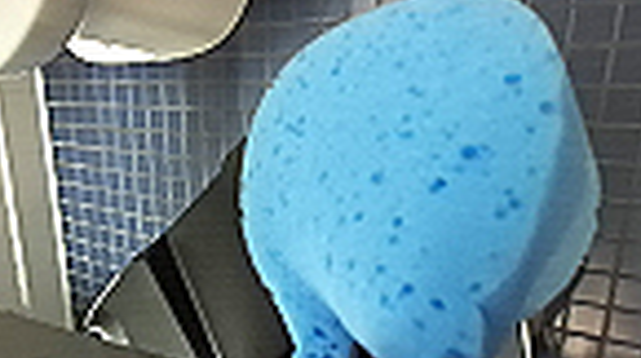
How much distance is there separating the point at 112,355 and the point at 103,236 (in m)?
0.842

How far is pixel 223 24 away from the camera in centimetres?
70.8

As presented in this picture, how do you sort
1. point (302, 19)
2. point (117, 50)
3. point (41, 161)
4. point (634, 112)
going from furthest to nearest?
point (41, 161) > point (117, 50) > point (302, 19) > point (634, 112)

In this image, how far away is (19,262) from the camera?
3.402 feet

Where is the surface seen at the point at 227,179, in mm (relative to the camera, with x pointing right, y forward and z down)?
(-123, 518, 0)

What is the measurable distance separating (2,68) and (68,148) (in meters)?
0.650

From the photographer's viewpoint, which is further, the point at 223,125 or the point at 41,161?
the point at 41,161

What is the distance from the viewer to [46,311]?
1.107 meters

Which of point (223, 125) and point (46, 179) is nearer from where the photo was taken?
point (223, 125)

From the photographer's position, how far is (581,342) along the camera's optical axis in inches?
22.57

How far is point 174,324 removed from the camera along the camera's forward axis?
1.747 feet

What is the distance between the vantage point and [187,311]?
1.790 feet

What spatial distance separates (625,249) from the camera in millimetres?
526

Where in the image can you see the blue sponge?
(422, 179)

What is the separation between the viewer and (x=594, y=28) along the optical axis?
491 mm

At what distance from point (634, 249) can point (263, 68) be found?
655mm

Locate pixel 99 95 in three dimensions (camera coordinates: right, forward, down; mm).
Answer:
(-529, 936, -202)

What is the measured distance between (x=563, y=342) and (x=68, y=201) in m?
1.183
